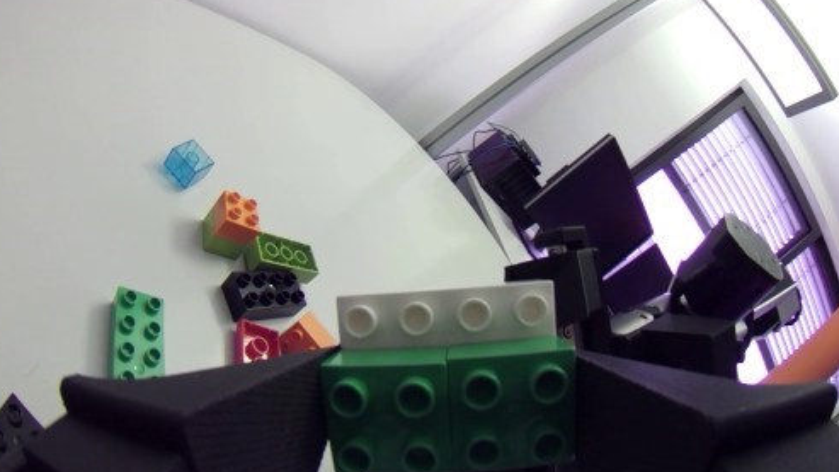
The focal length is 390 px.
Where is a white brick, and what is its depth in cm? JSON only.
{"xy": [451, 314], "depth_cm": 11.2}
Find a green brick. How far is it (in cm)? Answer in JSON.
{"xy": [458, 401], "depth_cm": 9.7}
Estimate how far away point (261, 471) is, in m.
0.06
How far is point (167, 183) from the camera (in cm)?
24.8
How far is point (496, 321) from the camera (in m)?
0.11
